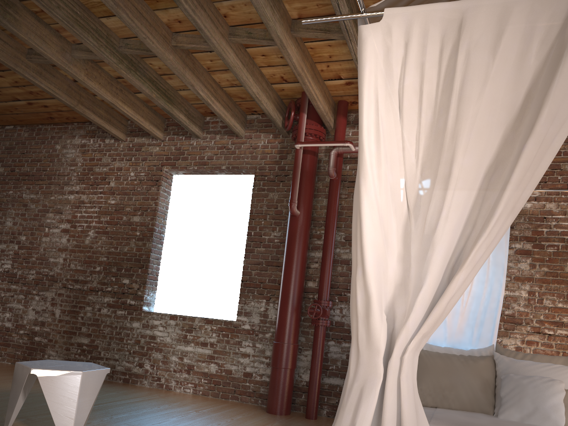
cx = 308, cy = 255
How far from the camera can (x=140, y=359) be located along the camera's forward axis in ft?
19.4

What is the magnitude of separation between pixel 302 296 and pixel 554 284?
8.06 ft

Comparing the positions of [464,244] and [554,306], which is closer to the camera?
[464,244]

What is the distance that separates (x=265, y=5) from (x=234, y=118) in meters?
2.15

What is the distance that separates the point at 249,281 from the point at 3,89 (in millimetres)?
3926

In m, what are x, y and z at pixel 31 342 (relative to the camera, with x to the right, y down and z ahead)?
(-3.67, 1.16, 6.48)

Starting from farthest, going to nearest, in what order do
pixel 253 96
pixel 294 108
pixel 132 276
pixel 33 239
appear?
1. pixel 33 239
2. pixel 132 276
3. pixel 294 108
4. pixel 253 96

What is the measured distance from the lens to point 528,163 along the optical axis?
1.50 m

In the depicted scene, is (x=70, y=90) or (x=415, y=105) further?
(x=70, y=90)

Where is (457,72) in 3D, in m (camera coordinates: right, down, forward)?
(0.49, -0.60, 1.60)

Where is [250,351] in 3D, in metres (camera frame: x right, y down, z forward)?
(-0.64, 1.08, 5.48)

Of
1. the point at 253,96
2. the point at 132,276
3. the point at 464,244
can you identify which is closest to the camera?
the point at 464,244

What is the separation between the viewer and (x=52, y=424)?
12.2 feet

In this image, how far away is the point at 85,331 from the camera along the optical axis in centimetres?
623

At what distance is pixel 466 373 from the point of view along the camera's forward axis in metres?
3.27

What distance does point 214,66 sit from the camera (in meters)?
4.98

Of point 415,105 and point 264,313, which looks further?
point 264,313

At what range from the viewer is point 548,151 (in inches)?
60.8

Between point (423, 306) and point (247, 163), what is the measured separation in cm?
465

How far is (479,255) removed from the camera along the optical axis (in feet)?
5.00

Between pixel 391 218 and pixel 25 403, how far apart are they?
4106 mm

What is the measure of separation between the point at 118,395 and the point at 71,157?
3.53m

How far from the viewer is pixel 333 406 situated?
5087mm
